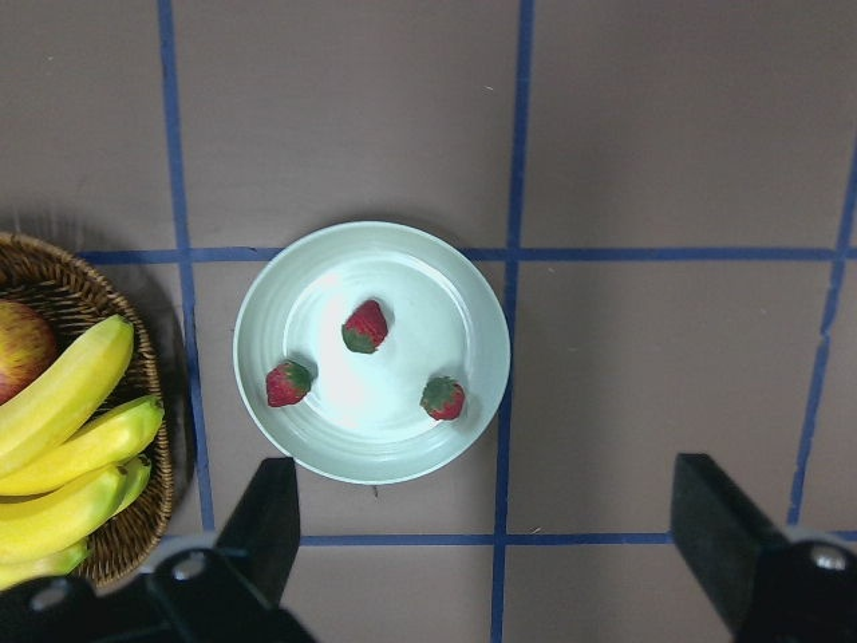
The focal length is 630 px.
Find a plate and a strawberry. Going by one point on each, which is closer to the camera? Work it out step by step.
Plate: pixel (362, 429), depth: about 48.1 cm
Strawberry: pixel (364, 328), depth: about 43.5 cm
Depths: 43.5 < 48.1
Closer to the camera: strawberry
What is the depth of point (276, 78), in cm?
42.3
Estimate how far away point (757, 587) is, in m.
0.105
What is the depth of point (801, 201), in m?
0.450
